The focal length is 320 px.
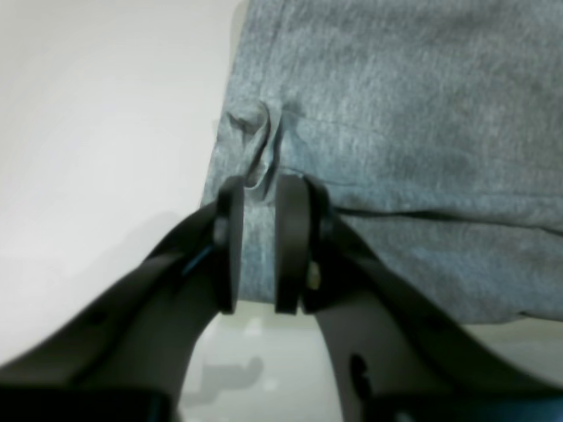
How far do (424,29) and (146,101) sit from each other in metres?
0.175

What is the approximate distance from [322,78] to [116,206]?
136mm

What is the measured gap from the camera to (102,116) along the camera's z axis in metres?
0.168

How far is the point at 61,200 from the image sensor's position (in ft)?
0.524

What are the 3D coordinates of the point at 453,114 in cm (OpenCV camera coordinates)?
(10.9, -6.1, 20.5)

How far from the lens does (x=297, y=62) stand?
0.185 metres

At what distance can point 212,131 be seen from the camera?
0.587 ft

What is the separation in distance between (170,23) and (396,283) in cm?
18.8

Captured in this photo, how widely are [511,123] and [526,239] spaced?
0.251ft

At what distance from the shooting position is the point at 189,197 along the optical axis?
6.80 inches

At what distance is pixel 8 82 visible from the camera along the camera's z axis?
0.161 metres

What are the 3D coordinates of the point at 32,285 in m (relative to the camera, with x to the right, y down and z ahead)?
(-0.123, 0.037, 0.153)

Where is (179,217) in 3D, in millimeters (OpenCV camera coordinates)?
(-55, 3, 171)

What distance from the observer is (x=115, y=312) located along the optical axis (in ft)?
0.200

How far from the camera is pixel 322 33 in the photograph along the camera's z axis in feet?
0.617

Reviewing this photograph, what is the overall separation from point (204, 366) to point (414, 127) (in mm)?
183

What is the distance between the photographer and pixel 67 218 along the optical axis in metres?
0.159

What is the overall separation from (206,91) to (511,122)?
0.647ft
